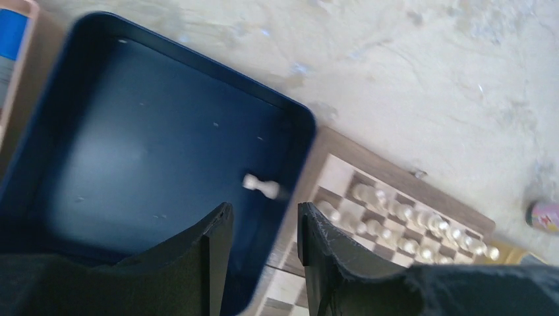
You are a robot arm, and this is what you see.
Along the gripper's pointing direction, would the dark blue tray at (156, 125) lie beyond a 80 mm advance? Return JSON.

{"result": true}

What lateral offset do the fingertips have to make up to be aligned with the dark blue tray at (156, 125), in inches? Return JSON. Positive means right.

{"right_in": -4.0}

